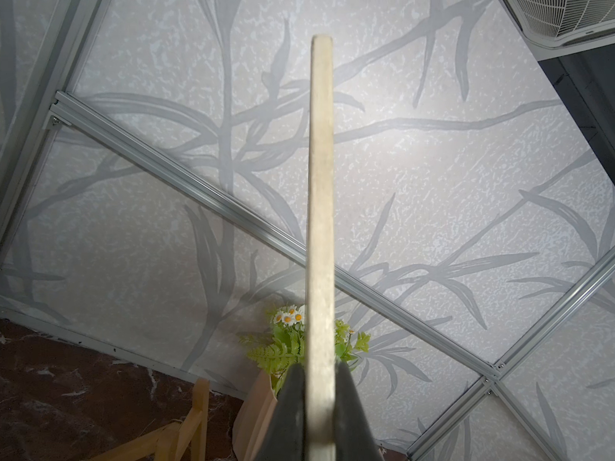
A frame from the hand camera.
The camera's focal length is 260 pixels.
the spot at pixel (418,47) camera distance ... 18in
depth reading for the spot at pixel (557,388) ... 26in
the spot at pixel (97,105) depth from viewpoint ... 17in
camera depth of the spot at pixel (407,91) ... 19in
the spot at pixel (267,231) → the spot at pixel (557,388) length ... 34in
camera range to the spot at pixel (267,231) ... 20in
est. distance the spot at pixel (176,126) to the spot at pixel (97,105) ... 5in
